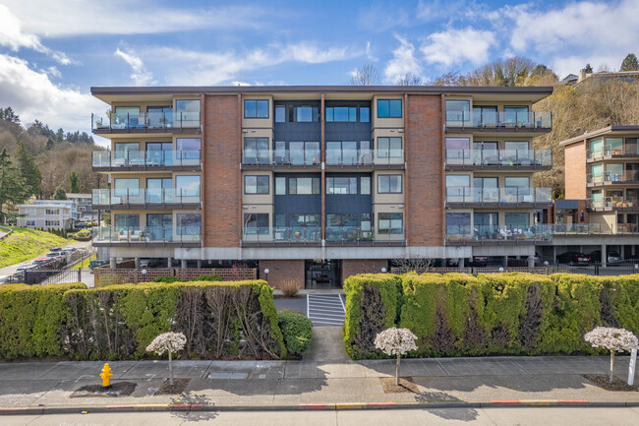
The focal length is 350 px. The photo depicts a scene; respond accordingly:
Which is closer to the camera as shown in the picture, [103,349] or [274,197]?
[103,349]

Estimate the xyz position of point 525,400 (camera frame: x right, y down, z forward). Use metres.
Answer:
(5.52, 5.03, 9.43)

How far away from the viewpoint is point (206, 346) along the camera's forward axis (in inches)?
488

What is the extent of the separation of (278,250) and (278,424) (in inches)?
605

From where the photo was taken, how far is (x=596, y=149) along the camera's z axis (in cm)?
3512

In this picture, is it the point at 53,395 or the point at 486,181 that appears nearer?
the point at 53,395

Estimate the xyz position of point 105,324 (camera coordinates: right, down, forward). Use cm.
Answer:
(-735, 382, 1210)

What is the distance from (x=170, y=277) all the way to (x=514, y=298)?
58.2 feet

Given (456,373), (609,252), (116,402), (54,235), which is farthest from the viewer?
(54,235)

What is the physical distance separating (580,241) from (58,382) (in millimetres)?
38535

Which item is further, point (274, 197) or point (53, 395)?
point (274, 197)

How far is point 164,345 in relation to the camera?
10211mm

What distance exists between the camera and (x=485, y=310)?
40.7ft

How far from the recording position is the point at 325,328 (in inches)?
618

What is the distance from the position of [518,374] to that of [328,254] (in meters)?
13.9

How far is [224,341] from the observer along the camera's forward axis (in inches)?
486

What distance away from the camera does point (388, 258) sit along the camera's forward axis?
78.0 feet

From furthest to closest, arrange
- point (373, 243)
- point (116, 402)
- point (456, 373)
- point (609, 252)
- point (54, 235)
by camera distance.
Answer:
point (54, 235) → point (609, 252) → point (373, 243) → point (456, 373) → point (116, 402)

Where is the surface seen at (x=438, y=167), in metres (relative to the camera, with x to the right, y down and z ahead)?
(8.15, -3.09, 24.02)

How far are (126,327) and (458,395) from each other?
1086cm

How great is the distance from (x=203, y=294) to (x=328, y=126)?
54.9 ft

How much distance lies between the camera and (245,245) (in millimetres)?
23484

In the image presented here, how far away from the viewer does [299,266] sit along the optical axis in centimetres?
2434
